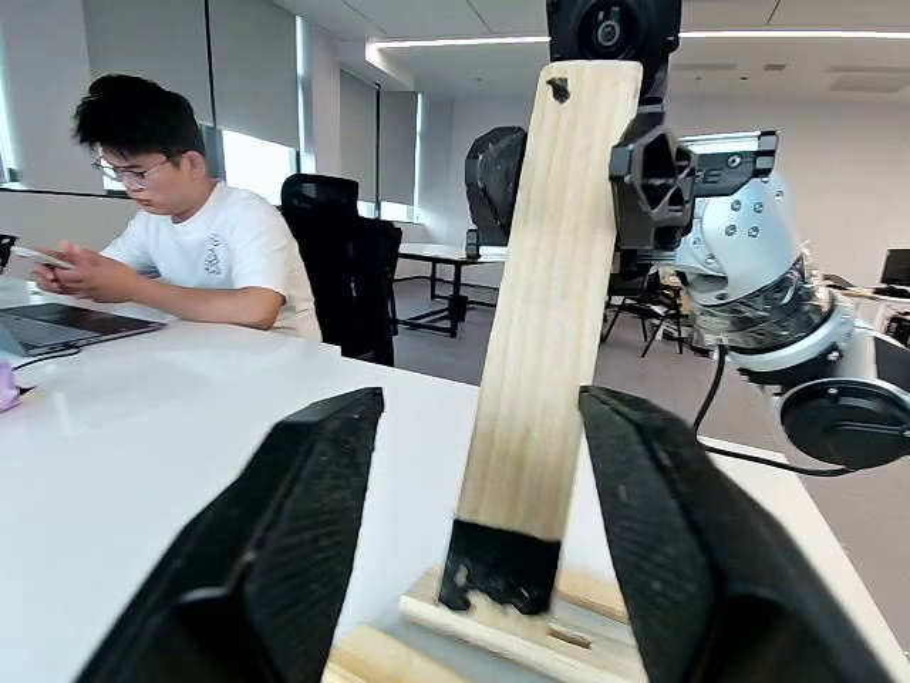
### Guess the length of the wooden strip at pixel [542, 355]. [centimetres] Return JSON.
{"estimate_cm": 14.8}

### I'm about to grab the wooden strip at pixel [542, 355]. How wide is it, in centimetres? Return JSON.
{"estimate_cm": 3.0}

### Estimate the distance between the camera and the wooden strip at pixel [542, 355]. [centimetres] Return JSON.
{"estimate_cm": 12.4}

